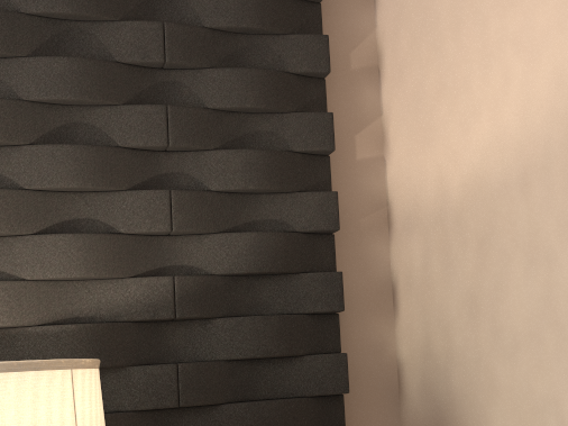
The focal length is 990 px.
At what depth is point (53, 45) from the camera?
239cm

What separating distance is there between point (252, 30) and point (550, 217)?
1.05m

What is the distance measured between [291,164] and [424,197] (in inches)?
13.7

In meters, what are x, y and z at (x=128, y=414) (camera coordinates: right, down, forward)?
(-0.34, 0.45, 2.27)

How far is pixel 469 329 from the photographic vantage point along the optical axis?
208 centimetres

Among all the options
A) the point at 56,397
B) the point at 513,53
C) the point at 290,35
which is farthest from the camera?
the point at 290,35

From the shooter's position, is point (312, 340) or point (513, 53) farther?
point (312, 340)

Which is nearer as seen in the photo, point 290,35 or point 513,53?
point 513,53

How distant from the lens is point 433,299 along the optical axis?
2.27 metres

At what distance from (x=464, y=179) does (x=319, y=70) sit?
1.89 ft

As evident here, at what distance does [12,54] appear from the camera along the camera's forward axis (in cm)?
235

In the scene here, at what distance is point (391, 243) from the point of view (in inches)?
101

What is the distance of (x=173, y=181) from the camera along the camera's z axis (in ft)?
7.92

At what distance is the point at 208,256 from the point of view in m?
2.38

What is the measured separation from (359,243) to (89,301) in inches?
26.5

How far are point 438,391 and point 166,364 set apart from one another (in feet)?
2.02

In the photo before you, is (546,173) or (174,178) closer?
(546,173)

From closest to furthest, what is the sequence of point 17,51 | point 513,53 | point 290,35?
point 513,53 → point 17,51 → point 290,35

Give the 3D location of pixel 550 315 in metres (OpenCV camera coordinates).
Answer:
(0.48, 0.18, 1.73)

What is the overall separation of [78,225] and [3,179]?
180mm

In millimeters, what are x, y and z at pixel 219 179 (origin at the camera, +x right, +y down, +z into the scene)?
(-147, -78, 2412)

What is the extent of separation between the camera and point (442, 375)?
2.22m

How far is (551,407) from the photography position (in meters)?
1.72
